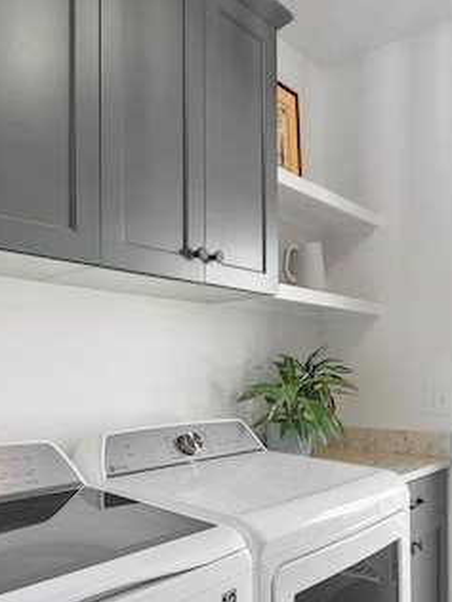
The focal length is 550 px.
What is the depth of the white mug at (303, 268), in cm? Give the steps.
Edges: (309, 241), (309, 289)
True span ≈ 19.8 cm
Apparent span = 289 − 241 = 48 px
Distance from the camera = focal length × true span / apparent span = 550 × 19.8 / 48 = 226.9 cm
